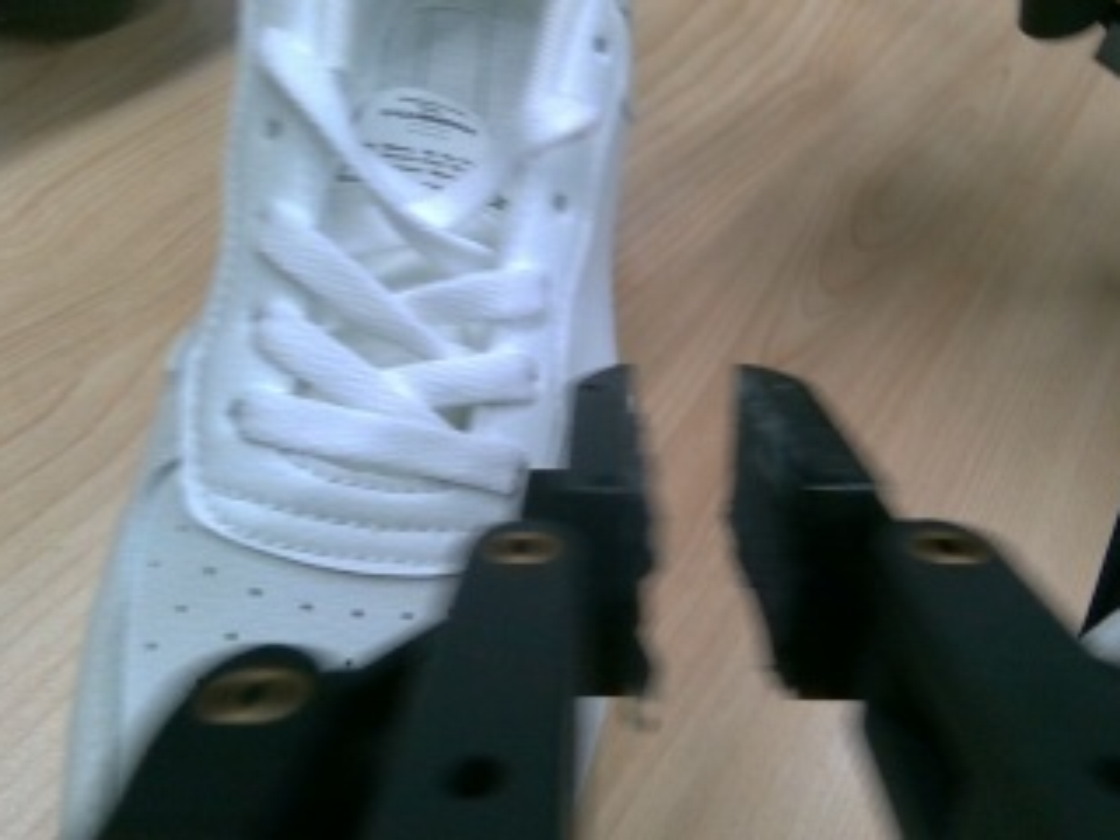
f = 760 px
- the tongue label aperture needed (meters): 0.023
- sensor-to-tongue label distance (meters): 0.140
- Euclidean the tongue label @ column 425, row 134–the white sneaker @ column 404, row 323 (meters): 0.039
